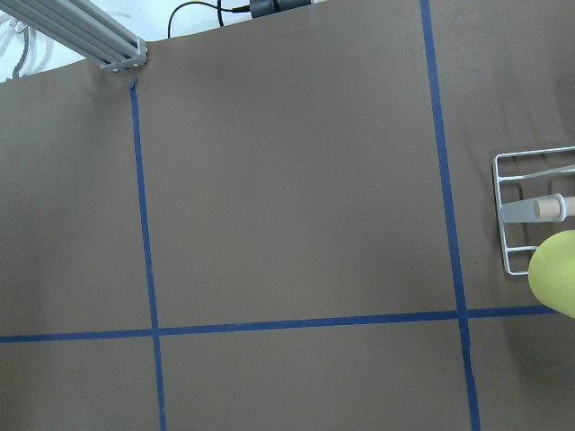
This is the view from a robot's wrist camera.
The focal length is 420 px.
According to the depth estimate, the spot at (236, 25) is 55.5 centimetres from the camera.
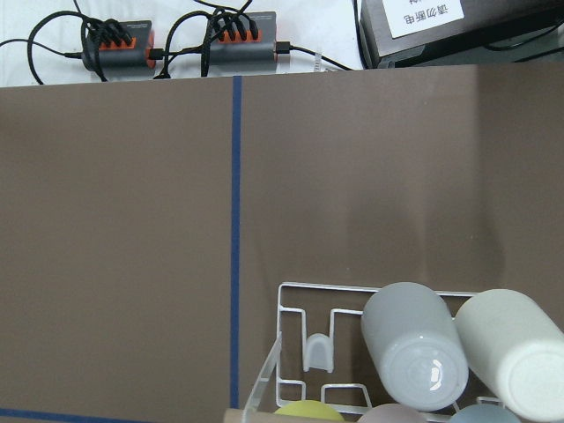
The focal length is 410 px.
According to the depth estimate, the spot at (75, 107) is 48.2 centimetres from the camera.
